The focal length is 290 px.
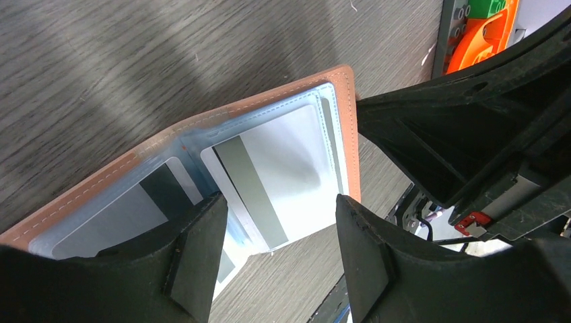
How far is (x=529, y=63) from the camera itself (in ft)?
0.33

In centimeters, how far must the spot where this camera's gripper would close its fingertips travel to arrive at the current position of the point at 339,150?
4.0

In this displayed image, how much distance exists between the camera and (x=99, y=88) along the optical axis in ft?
0.34

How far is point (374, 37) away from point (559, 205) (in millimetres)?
148

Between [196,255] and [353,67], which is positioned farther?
[353,67]

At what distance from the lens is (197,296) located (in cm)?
9.8

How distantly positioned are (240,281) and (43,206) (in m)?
0.13

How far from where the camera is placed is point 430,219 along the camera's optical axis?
1.307 ft

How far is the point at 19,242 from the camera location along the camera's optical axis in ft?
0.33

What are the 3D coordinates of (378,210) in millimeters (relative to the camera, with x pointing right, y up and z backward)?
(102, -54, -320)

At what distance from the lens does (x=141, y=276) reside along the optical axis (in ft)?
0.20

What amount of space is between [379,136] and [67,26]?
15.2cm

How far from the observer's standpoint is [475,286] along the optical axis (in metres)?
0.04

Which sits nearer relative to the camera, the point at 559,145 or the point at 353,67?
the point at 559,145

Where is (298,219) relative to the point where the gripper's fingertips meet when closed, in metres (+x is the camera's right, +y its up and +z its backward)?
(0.011, -0.014, -0.019)

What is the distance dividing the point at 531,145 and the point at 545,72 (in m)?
0.03

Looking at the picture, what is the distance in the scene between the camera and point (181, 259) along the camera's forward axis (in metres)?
0.08

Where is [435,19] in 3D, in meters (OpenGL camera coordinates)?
(0.134, 0.127, -0.257)

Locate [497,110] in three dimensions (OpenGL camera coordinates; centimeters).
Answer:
(8.4, 2.1, -11.5)

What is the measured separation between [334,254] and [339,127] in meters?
0.18

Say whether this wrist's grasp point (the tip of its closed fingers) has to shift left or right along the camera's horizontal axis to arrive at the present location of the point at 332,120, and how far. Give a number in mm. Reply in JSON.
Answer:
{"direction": "right", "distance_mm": 26}

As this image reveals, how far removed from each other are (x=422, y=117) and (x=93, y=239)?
15.7 centimetres

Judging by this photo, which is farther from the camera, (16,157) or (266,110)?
(266,110)

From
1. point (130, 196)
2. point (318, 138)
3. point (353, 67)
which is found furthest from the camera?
point (353, 67)

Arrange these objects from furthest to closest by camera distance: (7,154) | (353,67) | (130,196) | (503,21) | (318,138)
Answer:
(503,21) → (353,67) → (318,138) → (130,196) → (7,154)

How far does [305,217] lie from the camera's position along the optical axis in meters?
0.17

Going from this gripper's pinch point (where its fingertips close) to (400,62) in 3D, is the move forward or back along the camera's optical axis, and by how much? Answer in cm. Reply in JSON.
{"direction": "forward", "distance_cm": 9.2}
